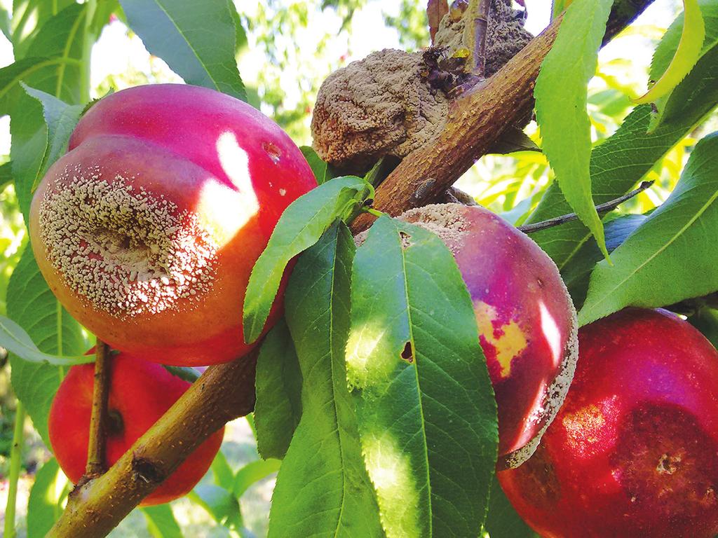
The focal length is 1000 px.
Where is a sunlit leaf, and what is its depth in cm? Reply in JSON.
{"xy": [298, 240], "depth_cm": 20.8}
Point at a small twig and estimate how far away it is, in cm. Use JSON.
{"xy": [575, 216], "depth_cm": 25.4}
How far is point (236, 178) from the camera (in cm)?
22.9
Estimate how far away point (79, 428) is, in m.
0.307
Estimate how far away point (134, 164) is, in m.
0.222
